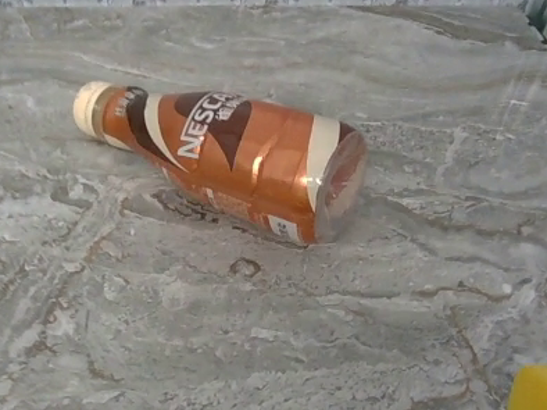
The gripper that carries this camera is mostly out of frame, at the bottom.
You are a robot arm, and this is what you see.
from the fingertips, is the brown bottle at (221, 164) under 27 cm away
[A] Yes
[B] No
A

